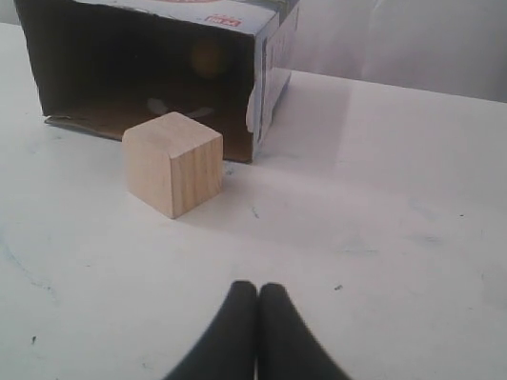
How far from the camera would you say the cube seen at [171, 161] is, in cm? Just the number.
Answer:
36.5
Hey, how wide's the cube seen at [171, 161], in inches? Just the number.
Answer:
3.3
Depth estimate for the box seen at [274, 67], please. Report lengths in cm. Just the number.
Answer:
50.6
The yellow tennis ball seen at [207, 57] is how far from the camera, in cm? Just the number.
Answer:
62.6
